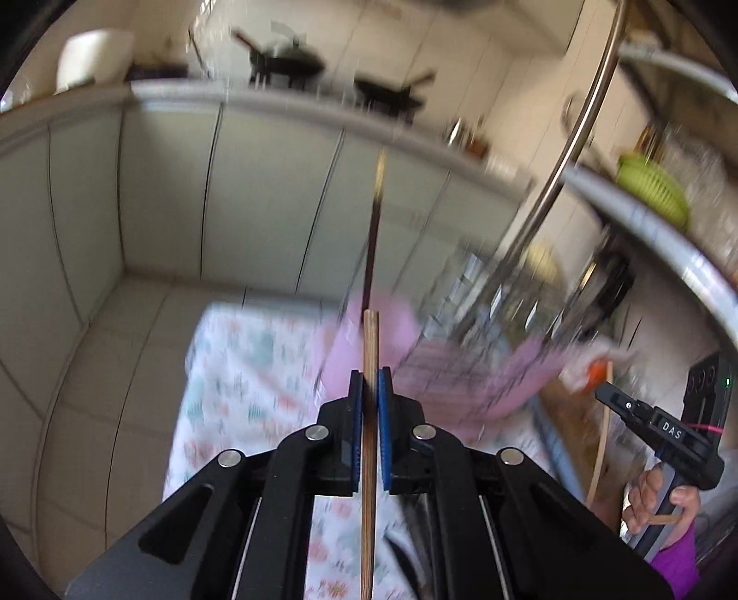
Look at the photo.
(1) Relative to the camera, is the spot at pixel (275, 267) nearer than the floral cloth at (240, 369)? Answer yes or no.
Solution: no
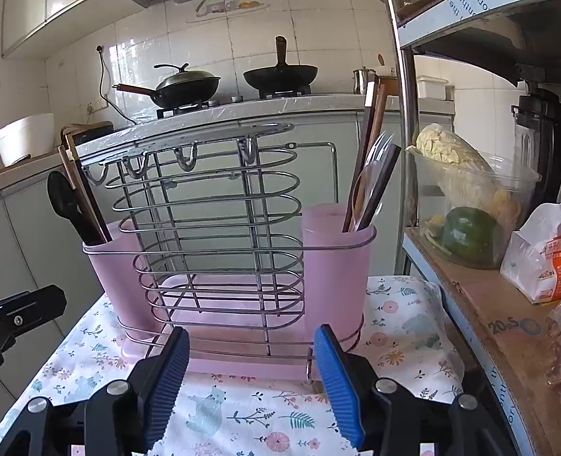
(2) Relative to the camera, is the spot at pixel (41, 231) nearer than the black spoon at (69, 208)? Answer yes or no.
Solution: no
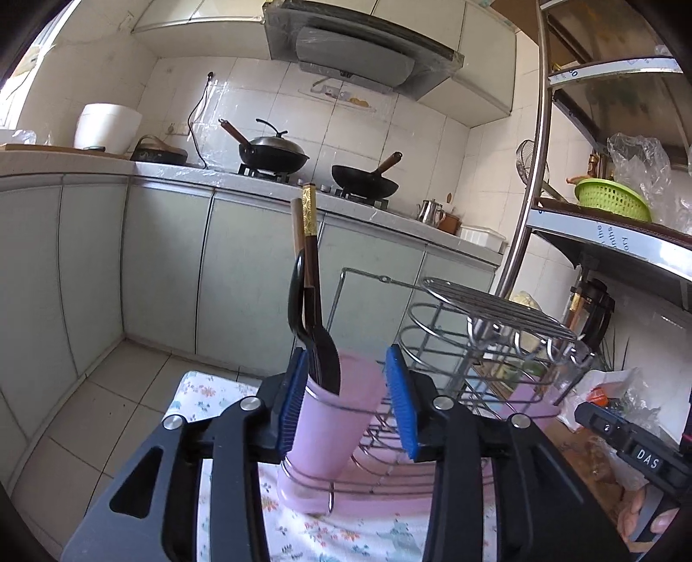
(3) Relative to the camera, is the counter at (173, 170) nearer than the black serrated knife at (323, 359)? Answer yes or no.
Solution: no
